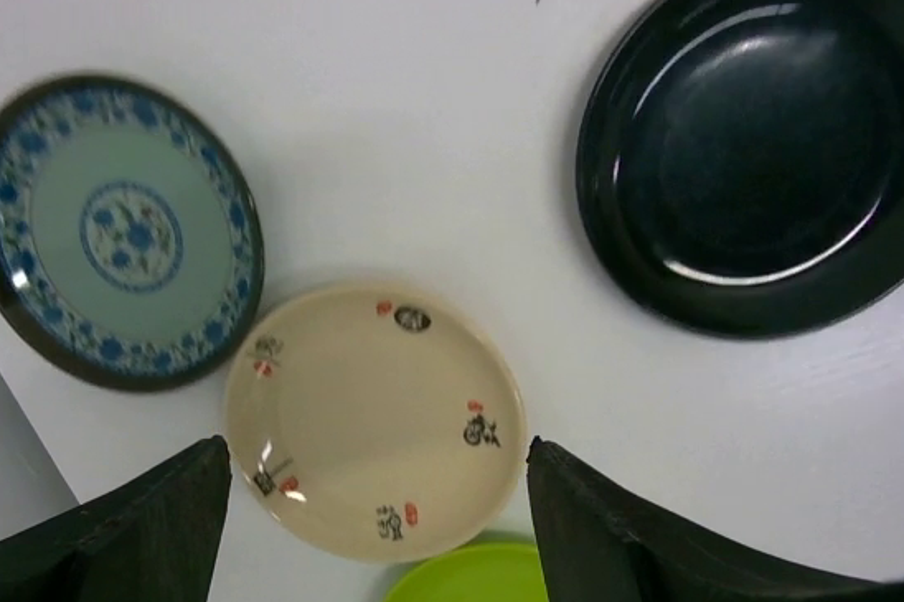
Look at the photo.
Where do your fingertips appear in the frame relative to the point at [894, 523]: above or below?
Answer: above
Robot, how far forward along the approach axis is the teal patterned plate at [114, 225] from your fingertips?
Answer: 17.9 cm
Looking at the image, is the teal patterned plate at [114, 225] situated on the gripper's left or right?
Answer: left
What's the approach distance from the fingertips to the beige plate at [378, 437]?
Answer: 11.0 cm
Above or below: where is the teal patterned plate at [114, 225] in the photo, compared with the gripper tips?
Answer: above
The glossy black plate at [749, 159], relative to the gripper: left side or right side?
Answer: right
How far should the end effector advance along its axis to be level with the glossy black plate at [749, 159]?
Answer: 15.4 cm
